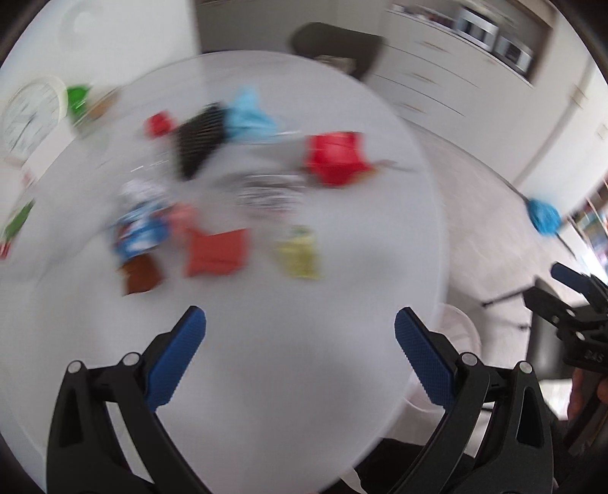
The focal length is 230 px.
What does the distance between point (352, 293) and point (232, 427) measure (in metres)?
0.188

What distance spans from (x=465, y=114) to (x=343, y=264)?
1924mm

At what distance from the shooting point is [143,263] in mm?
224

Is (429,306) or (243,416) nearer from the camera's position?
(243,416)

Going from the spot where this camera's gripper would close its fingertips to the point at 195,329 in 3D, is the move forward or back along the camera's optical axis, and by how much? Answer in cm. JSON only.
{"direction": "back", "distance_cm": 3.1}

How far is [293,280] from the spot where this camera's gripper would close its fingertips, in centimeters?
11.3

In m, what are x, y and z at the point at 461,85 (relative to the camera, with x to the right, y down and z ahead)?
(1.193, -1.196, 1.094)

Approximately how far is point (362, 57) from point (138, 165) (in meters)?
0.808

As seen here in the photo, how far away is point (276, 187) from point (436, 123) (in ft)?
6.380

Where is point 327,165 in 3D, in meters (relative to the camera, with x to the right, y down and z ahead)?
(0.037, -0.111, 0.306)

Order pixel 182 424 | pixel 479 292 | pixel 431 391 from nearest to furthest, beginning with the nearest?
pixel 431 391
pixel 182 424
pixel 479 292

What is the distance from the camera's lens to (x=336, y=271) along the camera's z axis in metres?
0.250

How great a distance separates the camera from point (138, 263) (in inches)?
8.71

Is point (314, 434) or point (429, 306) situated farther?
point (429, 306)

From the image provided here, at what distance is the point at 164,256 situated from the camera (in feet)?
0.811

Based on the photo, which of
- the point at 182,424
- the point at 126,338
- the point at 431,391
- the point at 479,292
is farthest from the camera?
the point at 479,292

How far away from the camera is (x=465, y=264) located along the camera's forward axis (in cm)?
109.1

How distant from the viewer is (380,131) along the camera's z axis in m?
0.372

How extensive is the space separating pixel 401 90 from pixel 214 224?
6.274ft

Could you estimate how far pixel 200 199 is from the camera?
28.5 cm

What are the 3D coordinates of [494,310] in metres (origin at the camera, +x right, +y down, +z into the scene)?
(1.127, 0.366, 0.970)

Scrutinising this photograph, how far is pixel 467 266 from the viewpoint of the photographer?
3.560 ft

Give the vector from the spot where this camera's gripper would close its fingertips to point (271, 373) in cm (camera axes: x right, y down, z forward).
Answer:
(-2.7, 8.6, 7.0)

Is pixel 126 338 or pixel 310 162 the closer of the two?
pixel 126 338

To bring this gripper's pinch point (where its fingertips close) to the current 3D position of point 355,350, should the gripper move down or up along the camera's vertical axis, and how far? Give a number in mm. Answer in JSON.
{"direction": "down", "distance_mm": 68}

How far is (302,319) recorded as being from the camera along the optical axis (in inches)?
8.89

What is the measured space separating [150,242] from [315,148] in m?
0.229
